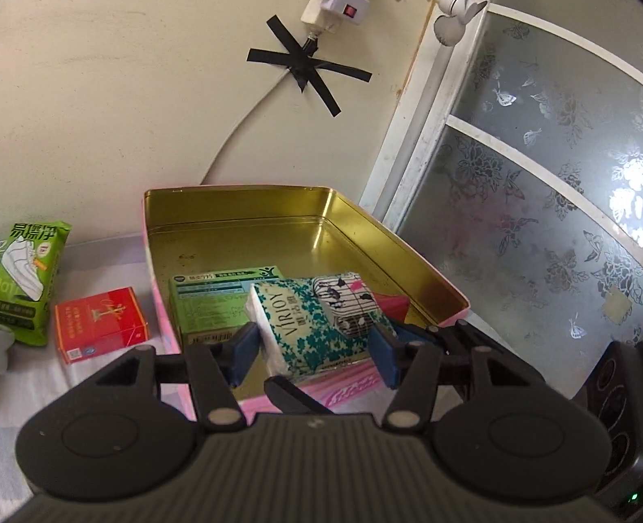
1. What's the depth to the spot at pixel <63, 213>?
25.4 cm
2. Depth order question: does the spot at pixel <426, 144> come after the spot at pixel <212, 152> going away from the camera?
yes
3. how far away is the spot at pixel <336, 471> from the camera in this shot
4.5 cm
4. Report the depth value at the spot at pixel <166, 70>.
24.5 cm
5. Find out if the spot at pixel <342, 467> is farther than 6.6 cm from the camera
no
6. The spot at pixel <81, 350> closer than 40 cm to the lens?
yes
7. Between the spot at pixel <166, 70> and the spot at pixel <63, 213>, how far is it?
20.0 cm
